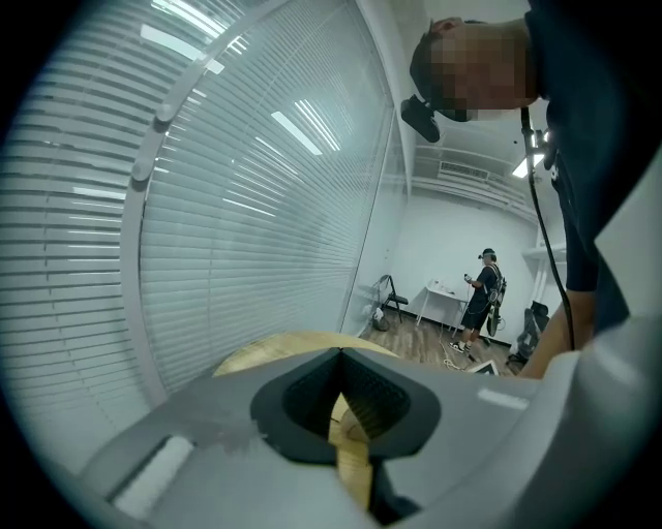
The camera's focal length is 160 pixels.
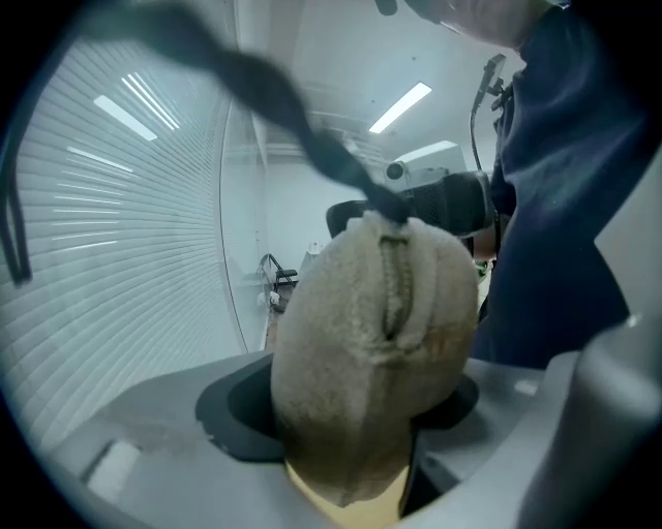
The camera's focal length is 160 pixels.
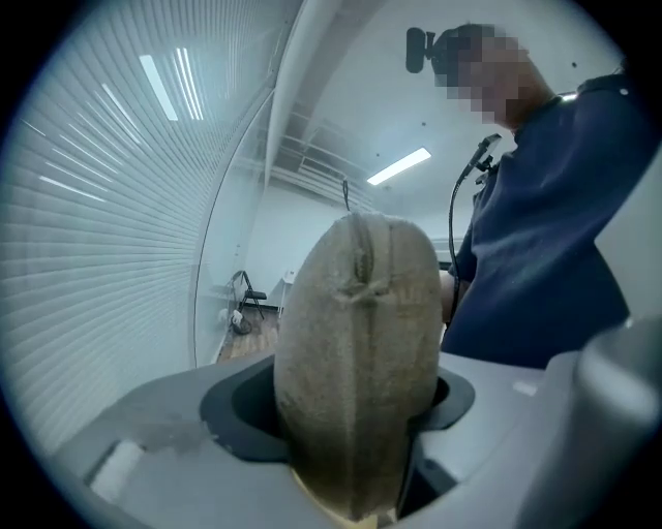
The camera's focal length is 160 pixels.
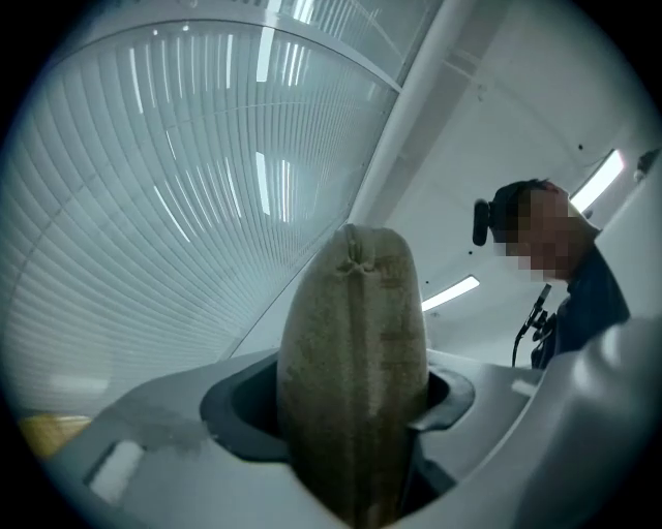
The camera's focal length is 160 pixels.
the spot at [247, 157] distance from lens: 1 ft
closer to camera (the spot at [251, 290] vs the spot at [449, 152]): the spot at [251, 290]
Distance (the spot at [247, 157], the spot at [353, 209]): 4 ft
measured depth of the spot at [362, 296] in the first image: 5 ft
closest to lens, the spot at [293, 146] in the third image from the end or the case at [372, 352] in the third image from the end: the case at [372, 352] in the third image from the end
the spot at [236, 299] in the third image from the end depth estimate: 3 ft
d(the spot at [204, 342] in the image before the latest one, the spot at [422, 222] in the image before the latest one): 13 ft
